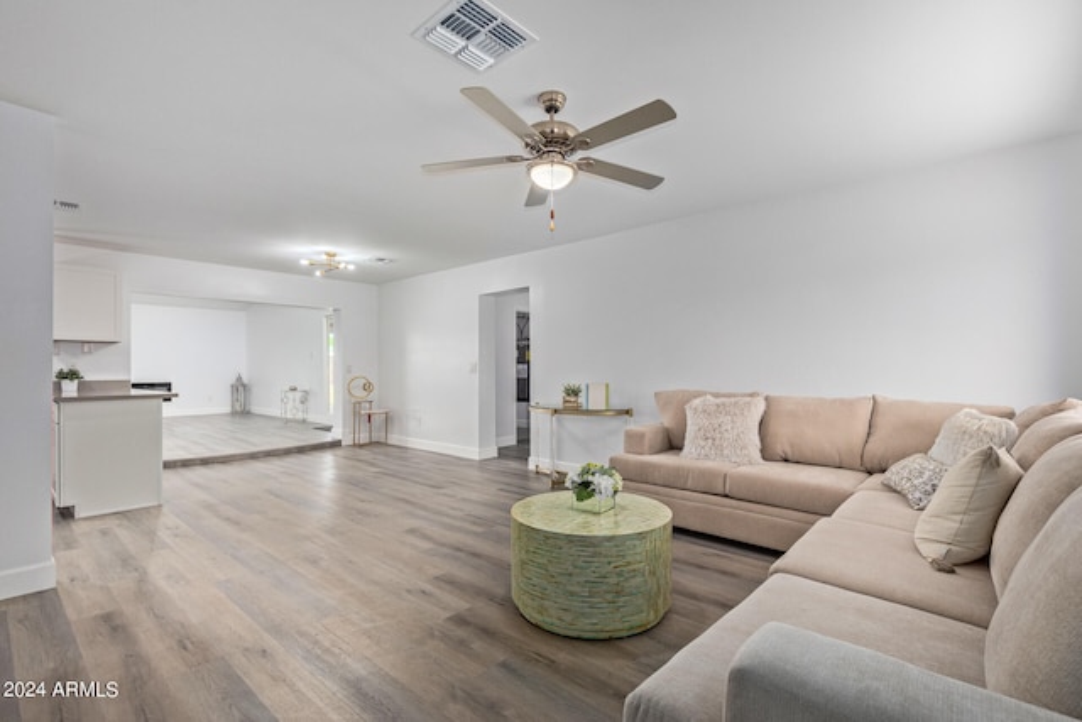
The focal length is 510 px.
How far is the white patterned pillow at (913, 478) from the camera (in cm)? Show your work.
Opposite edges: (888, 468), (931, 500)
Physical size ≈ 28.3 cm
Apparent size = √((931 - 888)² + (500 - 468)²) = 54 px
Depth = focal length · physical size / apparent size = 510 · 28.3 / 54 = 267.3 cm
